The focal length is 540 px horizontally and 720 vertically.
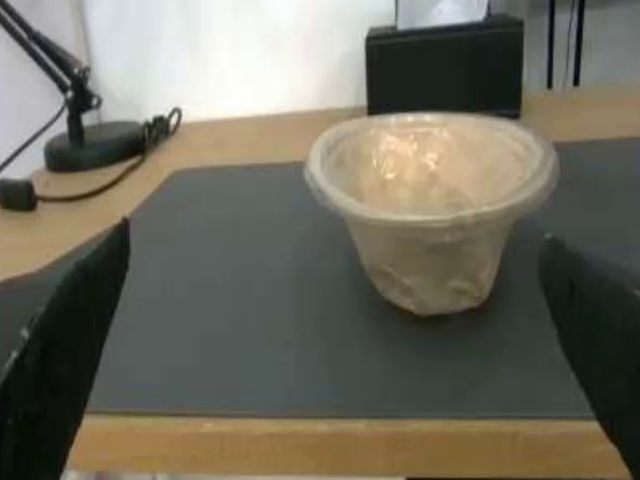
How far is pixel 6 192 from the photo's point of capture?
0.59 metres

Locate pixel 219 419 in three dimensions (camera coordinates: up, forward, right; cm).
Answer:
(-7.2, 27.9, -5.4)

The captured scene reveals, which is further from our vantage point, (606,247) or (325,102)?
(325,102)

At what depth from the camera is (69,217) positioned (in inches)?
21.76

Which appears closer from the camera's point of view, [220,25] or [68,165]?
[68,165]

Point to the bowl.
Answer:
(428,202)

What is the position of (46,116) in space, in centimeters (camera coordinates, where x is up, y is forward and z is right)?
(16.2, 89.8, -47.6)

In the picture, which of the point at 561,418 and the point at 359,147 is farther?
the point at 359,147

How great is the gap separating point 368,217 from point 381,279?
0.05 meters

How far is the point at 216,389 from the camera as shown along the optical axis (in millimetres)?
295

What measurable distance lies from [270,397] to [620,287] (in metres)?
0.21

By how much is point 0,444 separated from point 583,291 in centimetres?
10.8

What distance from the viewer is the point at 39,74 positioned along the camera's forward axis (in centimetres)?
88.1

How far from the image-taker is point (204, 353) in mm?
326

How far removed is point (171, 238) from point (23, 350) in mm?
404

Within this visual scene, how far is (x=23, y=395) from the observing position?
80 millimetres

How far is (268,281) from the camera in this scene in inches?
15.37

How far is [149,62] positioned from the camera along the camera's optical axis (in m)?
0.89
